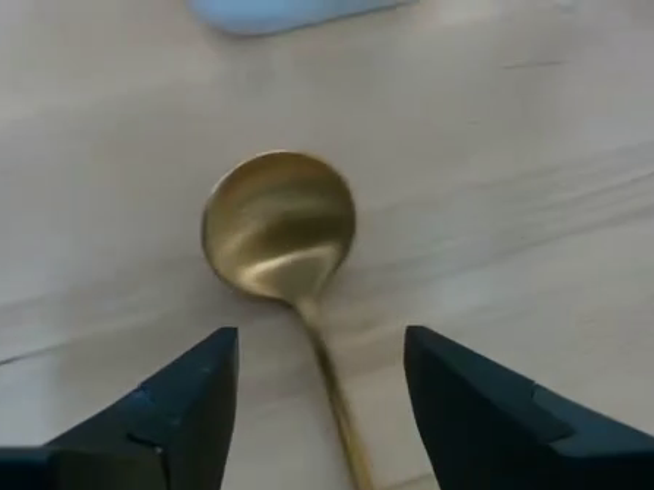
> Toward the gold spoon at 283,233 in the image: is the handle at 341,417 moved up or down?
Up
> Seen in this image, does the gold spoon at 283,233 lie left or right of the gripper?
Left
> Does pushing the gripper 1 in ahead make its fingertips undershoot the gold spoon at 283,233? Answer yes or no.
No
